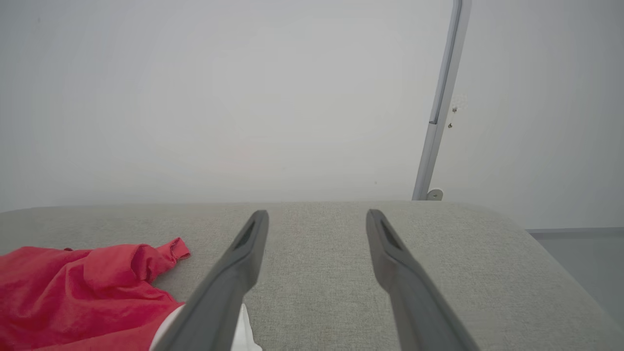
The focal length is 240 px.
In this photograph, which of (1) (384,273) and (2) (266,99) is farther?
(2) (266,99)

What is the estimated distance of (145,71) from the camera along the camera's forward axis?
0.476 meters

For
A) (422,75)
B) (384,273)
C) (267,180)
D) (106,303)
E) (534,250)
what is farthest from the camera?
(267,180)

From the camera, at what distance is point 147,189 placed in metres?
0.607

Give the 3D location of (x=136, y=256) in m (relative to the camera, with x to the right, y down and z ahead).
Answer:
(-0.189, 0.089, 0.259)

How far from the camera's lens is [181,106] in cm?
51.3

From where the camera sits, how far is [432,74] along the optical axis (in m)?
0.514

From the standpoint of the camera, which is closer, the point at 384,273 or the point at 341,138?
the point at 384,273

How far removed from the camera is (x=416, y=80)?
515 millimetres

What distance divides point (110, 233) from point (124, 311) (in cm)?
21.4

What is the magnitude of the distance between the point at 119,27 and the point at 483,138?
2.806ft

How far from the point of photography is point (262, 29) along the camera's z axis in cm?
45.5

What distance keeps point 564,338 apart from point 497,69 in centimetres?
54.3

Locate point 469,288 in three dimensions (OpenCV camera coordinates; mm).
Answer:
(193, 137, 287)

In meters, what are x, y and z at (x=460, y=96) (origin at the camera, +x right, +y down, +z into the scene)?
(0.361, -0.188, 0.571)

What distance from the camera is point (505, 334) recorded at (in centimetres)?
23.8

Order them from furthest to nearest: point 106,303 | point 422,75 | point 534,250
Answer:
point 422,75
point 534,250
point 106,303

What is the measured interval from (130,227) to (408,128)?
0.590 metres

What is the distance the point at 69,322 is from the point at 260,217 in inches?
10.73

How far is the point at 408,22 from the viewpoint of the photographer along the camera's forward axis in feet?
1.526

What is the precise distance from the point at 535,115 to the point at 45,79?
3.716ft

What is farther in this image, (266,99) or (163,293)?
(266,99)

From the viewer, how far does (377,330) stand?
0.244m
